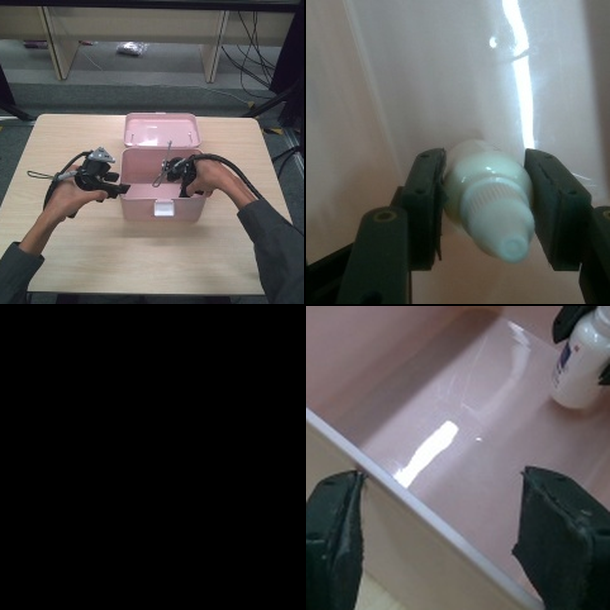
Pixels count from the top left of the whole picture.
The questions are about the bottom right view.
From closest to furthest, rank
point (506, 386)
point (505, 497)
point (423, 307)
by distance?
point (505, 497), point (423, 307), point (506, 386)

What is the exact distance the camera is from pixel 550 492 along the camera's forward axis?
8.8cm

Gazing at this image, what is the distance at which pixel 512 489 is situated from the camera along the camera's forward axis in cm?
24.4

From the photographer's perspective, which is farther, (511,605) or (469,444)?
(469,444)

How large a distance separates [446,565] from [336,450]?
3.9cm

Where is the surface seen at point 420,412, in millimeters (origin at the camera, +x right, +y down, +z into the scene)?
(-24, -28, 258)

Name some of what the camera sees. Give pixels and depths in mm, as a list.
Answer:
- small white dropper bottle (580, 359): 228 mm

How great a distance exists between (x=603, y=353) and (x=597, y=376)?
1.6cm

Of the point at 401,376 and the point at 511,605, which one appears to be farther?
the point at 401,376

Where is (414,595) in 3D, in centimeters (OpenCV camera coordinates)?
(-1.8, 5.8, 16.9)

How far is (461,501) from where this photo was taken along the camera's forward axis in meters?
0.234

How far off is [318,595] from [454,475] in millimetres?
176

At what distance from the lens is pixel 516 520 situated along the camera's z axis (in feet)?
0.771

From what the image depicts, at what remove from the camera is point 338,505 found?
0.080 m

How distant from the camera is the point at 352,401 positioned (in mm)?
248

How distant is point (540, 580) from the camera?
0.088m

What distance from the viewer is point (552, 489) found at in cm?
8.9

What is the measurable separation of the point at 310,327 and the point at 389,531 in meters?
0.119
